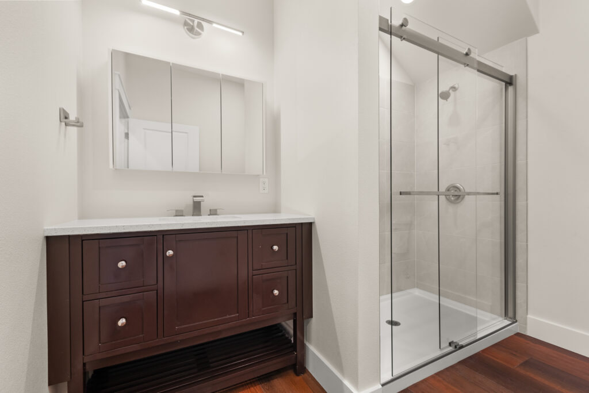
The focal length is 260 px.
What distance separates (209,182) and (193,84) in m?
0.65

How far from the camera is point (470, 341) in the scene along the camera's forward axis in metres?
1.59

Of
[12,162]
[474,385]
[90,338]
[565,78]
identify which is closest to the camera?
[12,162]

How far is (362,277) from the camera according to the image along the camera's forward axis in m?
1.17

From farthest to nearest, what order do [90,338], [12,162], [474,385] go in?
[474,385]
[90,338]
[12,162]

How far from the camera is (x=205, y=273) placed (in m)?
1.21

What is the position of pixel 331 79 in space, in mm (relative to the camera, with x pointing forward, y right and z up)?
(1327, 191, 605)

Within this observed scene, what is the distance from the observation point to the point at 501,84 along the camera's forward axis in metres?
1.82

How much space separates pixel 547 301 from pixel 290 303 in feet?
5.65

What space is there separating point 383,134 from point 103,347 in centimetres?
157

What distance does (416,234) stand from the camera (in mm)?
1518

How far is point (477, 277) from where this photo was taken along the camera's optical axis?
5.63 feet

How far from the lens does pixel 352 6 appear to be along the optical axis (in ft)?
3.84

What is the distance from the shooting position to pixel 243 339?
5.11 feet

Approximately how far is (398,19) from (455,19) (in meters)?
0.83

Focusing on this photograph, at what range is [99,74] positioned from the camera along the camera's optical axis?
59.6 inches

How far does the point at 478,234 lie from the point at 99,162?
7.94 feet

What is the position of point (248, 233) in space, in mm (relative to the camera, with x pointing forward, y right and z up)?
(1314, -233, -189)

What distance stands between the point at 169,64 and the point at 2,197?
3.96ft

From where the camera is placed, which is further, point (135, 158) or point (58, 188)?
point (135, 158)

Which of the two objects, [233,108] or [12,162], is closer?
[12,162]

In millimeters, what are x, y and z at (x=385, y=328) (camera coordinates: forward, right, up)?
(1377, 487, -705)
